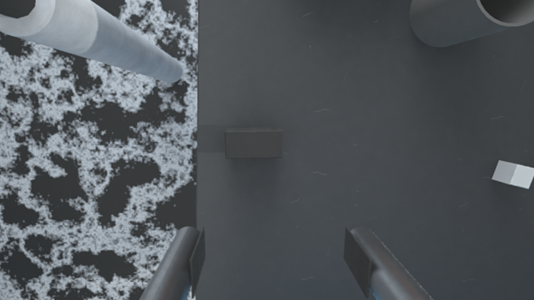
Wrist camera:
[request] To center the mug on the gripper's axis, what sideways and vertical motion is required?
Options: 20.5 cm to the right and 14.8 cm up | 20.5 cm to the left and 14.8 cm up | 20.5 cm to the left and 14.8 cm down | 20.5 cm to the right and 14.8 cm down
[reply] 20.5 cm to the right and 14.8 cm up
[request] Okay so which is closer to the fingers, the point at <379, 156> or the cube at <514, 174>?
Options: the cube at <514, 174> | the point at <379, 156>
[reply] the point at <379, 156>
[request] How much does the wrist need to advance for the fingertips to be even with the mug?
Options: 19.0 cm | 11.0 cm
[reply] 19.0 cm
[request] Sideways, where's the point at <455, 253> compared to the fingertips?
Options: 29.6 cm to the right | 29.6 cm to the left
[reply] 29.6 cm to the right
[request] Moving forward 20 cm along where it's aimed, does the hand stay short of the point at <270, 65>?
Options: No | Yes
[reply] Yes
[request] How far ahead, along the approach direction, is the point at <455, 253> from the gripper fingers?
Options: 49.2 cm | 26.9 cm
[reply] 26.9 cm
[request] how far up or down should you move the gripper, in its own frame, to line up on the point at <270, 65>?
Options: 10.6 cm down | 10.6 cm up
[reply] 10.6 cm up
